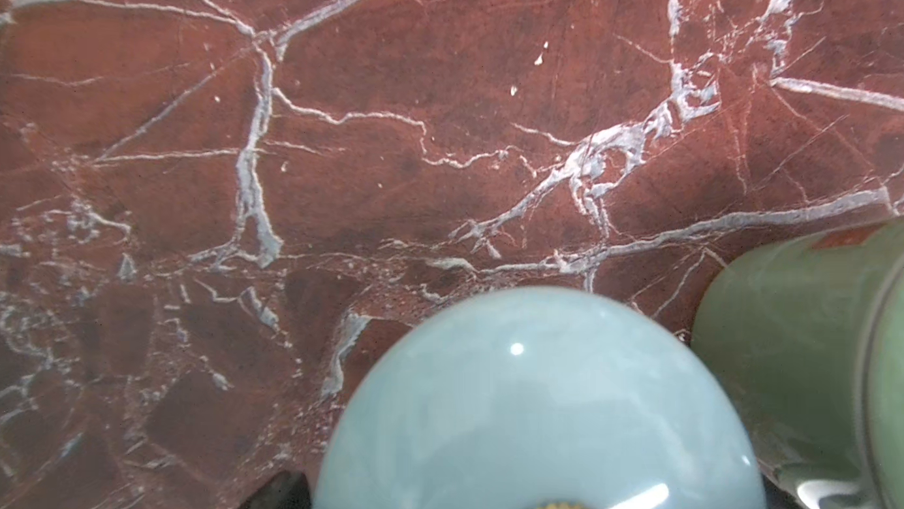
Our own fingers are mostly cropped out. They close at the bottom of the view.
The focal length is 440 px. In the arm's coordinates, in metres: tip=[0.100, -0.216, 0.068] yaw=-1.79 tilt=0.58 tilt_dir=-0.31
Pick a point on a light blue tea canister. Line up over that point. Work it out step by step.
Light blue tea canister: at (540, 493)
Spot straight below the gripper: (515, 488)
Offset right in the picture ≈ 0.002 m
Offset up in the picture ≈ 0.012 m
Picture right, in the arm's axes = (cos(yaw), sin(yaw)) = (cos(-1.79), sin(-1.79)) = (-0.217, -0.976)
Picture up, in the arm's axes = (-sin(yaw), cos(yaw)) = (0.976, -0.217)
Move = offset right * picture right + offset up * picture up = 0.002 * (-0.217, -0.976) + 0.012 * (0.976, -0.217) = (0.011, -0.005) m
New position = tip + move = (0.100, -0.216) + (0.011, -0.005) = (0.111, -0.221) m
Length of the move = sqrt(0.011^2 + (-0.005)^2) = 0.012 m
Lined up before the move (within 0.02 m)? 0.012 < 0.02, so yes
